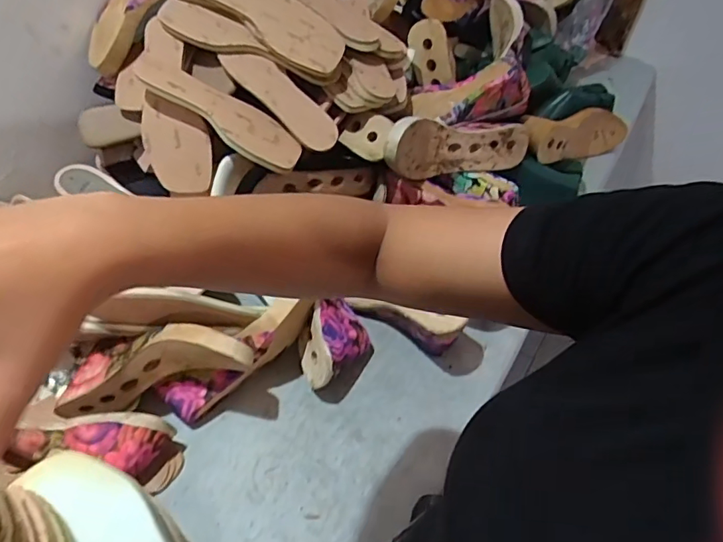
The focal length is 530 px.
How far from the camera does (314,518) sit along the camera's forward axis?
0.58 m

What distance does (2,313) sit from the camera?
0.20m

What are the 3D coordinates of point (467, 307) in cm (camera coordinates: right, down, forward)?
(6.7, 2.3, 33.4)

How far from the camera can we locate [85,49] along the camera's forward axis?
742 mm

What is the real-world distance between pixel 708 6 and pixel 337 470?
1123mm

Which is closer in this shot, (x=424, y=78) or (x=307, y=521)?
(x=307, y=521)

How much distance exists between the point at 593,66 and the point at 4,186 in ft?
3.64

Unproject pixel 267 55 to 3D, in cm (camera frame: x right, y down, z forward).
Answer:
(-12.4, -28.4, 69.9)

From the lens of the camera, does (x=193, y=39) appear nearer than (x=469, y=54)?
Yes

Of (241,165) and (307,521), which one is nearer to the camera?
(307,521)

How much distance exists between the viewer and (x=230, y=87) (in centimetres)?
70.2

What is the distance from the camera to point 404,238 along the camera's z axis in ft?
1.12

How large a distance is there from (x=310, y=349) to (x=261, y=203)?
0.38 m

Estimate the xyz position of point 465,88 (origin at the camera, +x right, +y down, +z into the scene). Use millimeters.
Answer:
(151, -266, 769)

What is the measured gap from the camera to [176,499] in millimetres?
593

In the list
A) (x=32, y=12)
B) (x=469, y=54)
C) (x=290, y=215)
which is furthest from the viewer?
(x=469, y=54)

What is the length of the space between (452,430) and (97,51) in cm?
69.3

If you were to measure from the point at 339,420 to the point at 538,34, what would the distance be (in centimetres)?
86.2

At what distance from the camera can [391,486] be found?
0.59 metres

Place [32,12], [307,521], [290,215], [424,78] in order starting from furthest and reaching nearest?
[424,78], [32,12], [307,521], [290,215]

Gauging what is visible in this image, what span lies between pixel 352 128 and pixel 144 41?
30.1 cm

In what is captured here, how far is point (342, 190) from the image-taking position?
74.0 centimetres

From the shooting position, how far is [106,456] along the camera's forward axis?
0.56 meters
